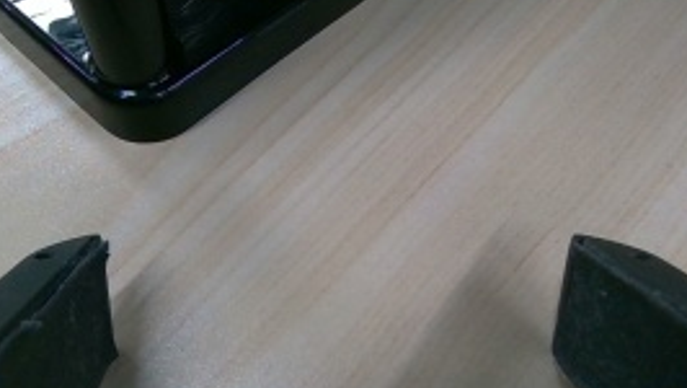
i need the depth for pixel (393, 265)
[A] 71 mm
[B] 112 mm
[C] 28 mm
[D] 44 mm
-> B
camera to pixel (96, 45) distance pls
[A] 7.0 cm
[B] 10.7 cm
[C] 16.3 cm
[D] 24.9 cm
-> B
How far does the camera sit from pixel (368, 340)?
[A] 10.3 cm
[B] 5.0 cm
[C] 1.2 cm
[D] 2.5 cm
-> A
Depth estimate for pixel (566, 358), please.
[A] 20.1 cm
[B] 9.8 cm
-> B
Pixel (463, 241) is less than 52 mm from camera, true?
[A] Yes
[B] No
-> B
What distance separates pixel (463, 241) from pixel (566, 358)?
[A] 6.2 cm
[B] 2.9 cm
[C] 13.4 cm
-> B
